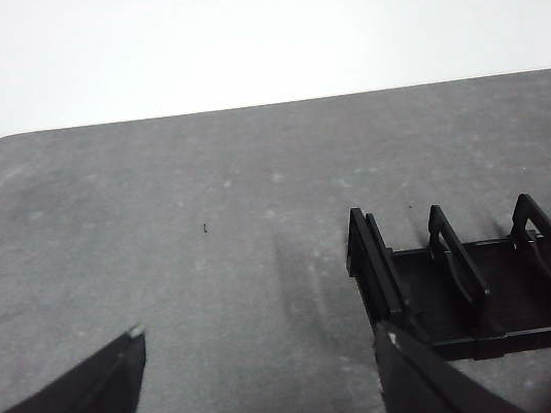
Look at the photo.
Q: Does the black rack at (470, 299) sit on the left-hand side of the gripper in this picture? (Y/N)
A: N.
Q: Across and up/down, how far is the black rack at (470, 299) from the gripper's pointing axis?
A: Right 17.0 cm, then down 12.0 cm.
